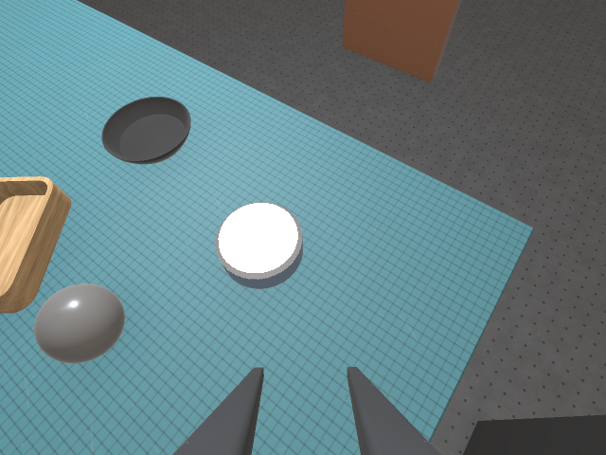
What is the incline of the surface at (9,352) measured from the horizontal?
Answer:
0 deg.
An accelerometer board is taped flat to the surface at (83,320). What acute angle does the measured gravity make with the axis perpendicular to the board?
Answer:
37 deg.
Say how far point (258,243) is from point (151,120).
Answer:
25.5 centimetres.
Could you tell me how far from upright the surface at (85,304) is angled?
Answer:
55 deg.
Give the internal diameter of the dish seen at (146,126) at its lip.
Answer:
10.5 centimetres.
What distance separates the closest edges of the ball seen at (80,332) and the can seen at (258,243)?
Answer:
9.4 centimetres.
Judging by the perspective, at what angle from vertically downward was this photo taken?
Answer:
30 deg.
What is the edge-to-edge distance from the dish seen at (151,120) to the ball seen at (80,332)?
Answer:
15.5 centimetres.
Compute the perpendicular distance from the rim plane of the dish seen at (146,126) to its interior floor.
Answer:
1.8 centimetres.
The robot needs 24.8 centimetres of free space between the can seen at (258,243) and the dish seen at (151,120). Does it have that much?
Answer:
No.
